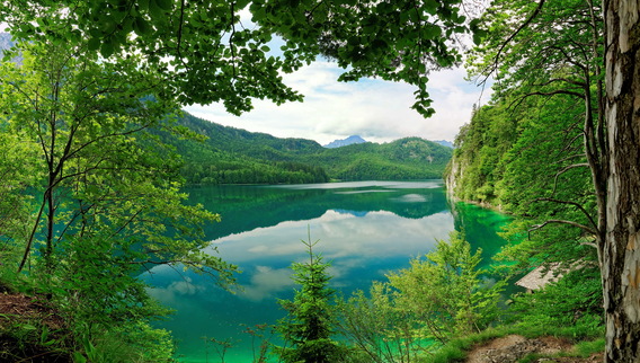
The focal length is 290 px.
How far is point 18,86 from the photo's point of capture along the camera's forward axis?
5.16 m

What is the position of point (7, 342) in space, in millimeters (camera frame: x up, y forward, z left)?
(-1239, 2193, 2413)

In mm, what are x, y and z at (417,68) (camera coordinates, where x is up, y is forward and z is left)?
(859, 2193, -739)

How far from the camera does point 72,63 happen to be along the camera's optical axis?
5.30m

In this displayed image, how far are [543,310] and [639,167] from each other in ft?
29.7

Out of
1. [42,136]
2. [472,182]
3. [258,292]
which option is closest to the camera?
[42,136]

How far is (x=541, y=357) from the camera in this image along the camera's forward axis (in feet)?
18.1

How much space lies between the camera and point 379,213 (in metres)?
56.4

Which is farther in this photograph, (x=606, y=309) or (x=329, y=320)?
(x=329, y=320)

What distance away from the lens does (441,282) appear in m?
14.8

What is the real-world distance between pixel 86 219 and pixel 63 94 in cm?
235

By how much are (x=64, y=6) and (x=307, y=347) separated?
26.0ft

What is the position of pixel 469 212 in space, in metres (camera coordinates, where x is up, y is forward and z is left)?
(-4.83, 45.11, -23.21)

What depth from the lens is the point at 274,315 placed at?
1719cm

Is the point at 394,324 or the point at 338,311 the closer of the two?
the point at 338,311

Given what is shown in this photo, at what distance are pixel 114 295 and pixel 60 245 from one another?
77cm

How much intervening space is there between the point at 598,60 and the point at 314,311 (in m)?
7.73

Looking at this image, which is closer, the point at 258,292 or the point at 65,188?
the point at 65,188

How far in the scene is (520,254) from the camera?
9618mm

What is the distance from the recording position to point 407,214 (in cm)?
5353

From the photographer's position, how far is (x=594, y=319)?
7132 mm

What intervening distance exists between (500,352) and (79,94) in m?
10.2

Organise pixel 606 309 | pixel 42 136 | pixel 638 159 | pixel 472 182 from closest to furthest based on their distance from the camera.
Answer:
pixel 638 159 < pixel 606 309 < pixel 42 136 < pixel 472 182
